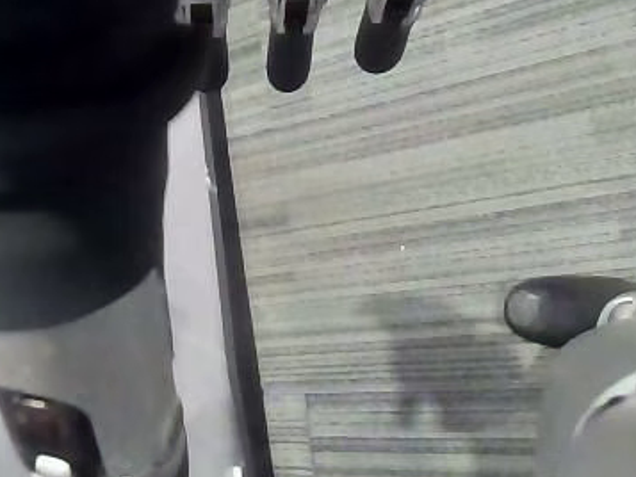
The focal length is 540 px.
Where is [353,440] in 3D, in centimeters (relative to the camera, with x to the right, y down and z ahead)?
(3.5, 21.9, 61.5)

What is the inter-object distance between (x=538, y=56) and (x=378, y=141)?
17.5cm

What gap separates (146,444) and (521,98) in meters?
0.599

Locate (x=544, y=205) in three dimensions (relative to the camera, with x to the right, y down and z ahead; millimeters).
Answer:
(217, -34, 585)

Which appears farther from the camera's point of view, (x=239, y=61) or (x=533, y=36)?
(x=239, y=61)

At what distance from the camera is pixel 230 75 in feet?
2.296

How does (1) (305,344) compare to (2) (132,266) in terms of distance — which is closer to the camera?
(2) (132,266)

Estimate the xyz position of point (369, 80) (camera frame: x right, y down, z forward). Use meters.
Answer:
(0.058, -0.185, 0.646)

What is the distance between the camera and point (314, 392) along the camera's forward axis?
632 millimetres

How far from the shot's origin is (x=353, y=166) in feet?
2.105

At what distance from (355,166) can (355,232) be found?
77mm

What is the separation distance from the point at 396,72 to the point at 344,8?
0.359 feet

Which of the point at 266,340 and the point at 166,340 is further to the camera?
the point at 266,340

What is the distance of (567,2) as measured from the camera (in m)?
0.595

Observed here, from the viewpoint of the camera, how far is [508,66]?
604 millimetres

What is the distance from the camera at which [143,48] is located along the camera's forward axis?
0.048 metres

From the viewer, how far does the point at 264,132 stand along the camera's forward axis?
67.9 centimetres

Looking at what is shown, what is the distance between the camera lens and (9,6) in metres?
0.037

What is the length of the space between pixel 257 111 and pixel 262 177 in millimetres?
88

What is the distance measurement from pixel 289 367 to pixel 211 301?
0.122 meters

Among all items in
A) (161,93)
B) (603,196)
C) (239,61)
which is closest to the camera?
(161,93)

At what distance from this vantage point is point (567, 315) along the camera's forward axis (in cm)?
53.6

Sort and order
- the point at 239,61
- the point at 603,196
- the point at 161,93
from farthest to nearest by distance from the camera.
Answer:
the point at 239,61 > the point at 603,196 > the point at 161,93
